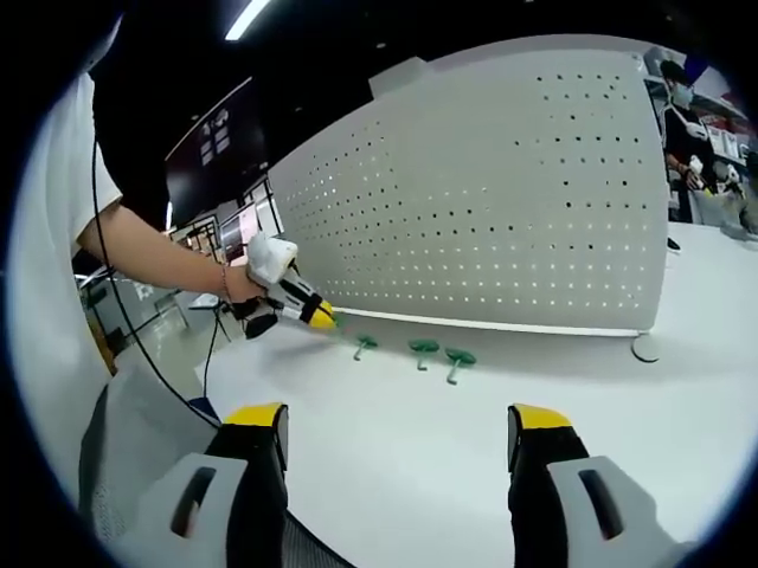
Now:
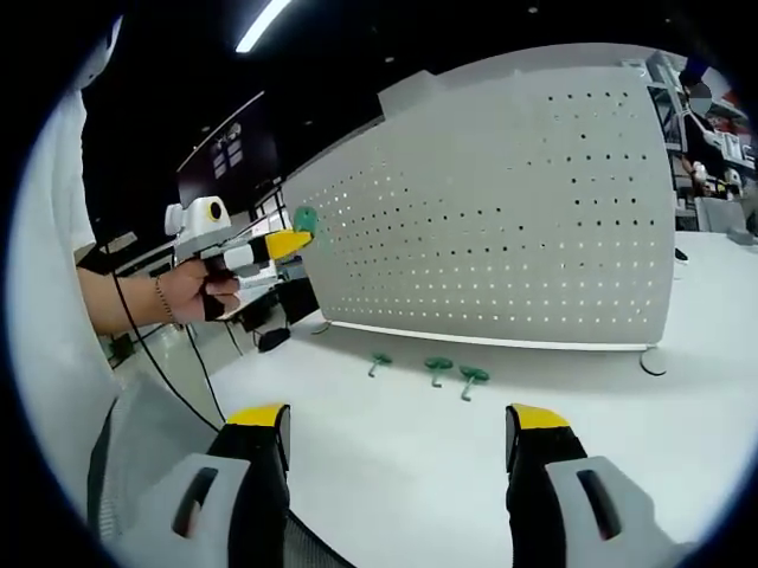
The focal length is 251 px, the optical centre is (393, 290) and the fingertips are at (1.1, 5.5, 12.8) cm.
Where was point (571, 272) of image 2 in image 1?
[560, 254]
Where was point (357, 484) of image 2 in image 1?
[345, 472]
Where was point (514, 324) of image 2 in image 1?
[502, 307]
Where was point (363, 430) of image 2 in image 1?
[349, 415]
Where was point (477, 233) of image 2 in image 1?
[464, 215]
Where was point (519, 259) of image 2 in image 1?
[506, 240]
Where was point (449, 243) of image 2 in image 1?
[435, 224]
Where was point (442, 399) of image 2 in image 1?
[429, 383]
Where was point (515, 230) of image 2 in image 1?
[503, 211]
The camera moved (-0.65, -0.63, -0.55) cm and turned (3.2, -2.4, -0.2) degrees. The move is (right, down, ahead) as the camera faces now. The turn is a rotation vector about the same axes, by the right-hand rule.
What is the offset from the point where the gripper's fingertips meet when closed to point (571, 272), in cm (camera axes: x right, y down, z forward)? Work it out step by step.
Match in image 1: (560, 254)
Lens distortion: too large to triangulate
Estimated depth ≈ 25.7 cm
Right of the camera ≈ 22.4 cm
Down from the camera ≈ -2.2 cm
From the fingertips = (right, down, depth) - fingertips = (22.4, -2.2, 25.7) - (1.1, 5.5, 12.8) = (21.3, -7.7, 12.9) cm
Between the fingers? no
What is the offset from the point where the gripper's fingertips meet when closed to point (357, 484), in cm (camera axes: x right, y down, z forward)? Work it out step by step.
Match in image 1: (345, 472)
Lens distortion: too large to triangulate
Estimated depth ≈ 19.8 cm
Right of the camera ≈ -3.7 cm
Down from the camera ≈ 19.9 cm
From the fingertips = (right, down, depth) - fingertips = (-3.7, 19.9, 19.8) - (1.1, 5.5, 12.8) = (-4.8, 14.4, 7.0) cm
Between the fingers? no
